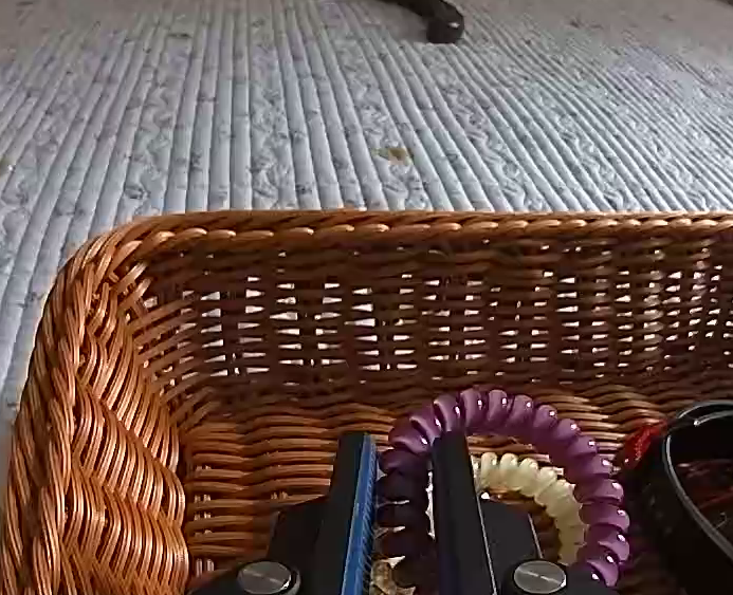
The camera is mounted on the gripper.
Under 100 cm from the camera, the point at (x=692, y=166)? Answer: yes
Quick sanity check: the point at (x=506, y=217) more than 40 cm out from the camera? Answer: no
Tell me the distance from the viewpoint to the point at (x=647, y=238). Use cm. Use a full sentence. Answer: From the lens, the point at (x=647, y=238) is about 21.2 cm away.
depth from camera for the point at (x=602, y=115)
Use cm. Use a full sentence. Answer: The point at (x=602, y=115) sits 43.9 cm from the camera.
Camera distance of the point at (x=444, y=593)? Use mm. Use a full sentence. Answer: The depth of the point at (x=444, y=593) is 82 mm.
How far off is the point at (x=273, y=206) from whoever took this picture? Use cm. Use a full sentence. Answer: The point at (x=273, y=206) is at a depth of 30.9 cm.
